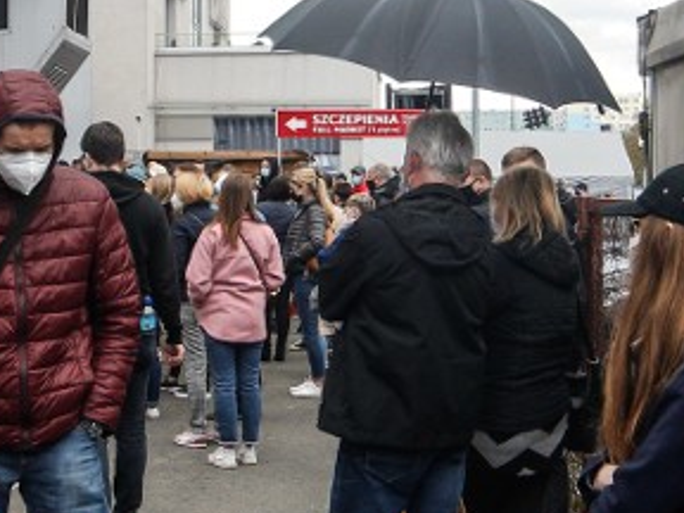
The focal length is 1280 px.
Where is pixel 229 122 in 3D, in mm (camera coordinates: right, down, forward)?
(-3769, -4538, 43554)

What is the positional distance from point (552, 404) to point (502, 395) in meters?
0.24

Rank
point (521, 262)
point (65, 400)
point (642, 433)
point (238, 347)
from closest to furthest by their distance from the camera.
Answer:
point (642, 433) → point (65, 400) → point (521, 262) → point (238, 347)

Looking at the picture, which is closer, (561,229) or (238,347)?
(561,229)

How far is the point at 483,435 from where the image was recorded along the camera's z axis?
4.96 meters

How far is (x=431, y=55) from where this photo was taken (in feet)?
20.4

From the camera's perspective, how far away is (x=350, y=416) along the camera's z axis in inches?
180

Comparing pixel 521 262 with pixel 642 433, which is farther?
pixel 521 262

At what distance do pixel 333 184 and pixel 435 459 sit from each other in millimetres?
15887

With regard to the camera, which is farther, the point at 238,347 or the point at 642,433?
the point at 238,347

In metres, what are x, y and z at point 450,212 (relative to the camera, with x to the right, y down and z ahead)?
(0.40, -0.16, 4.72)

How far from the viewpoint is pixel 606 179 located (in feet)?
85.1

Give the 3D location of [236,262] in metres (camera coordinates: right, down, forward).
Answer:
(-0.71, 0.04, 8.73)

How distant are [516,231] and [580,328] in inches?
19.8

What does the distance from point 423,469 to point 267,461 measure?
4462mm

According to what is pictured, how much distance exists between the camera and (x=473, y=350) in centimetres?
469

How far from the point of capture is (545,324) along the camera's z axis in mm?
4896

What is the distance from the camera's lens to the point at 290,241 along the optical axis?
40.5 feet

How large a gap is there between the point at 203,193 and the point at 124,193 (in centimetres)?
435

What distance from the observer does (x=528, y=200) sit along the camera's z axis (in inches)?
198

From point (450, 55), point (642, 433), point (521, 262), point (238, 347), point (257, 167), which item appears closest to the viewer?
point (642, 433)

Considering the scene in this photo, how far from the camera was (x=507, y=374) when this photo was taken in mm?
4861

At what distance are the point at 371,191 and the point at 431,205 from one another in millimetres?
12840
